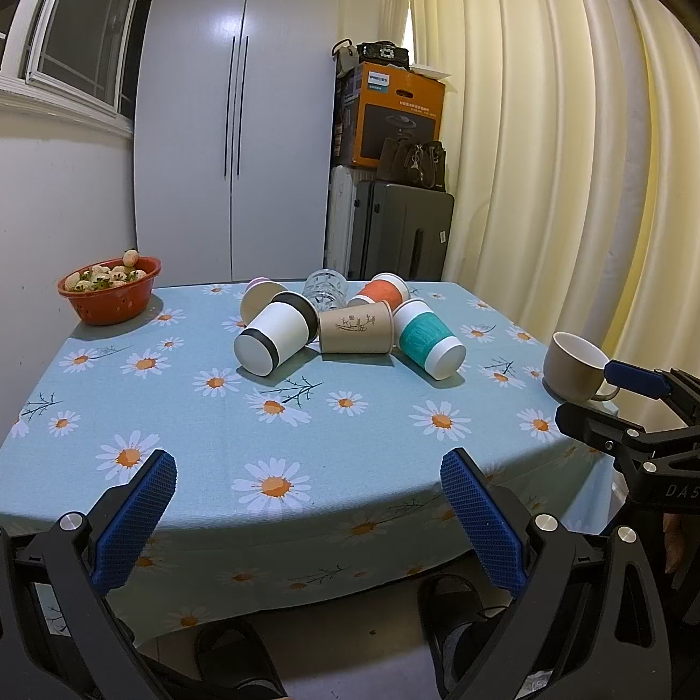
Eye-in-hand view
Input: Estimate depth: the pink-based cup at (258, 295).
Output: 43.5 centimetres.
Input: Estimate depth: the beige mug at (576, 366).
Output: 32.2 centimetres.
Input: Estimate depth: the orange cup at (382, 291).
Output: 47.7 centimetres.
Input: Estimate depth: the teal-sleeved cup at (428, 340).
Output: 37.4 centimetres.
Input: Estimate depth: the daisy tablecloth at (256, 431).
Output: 29.9 centimetres.
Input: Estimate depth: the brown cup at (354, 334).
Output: 39.5 centimetres.
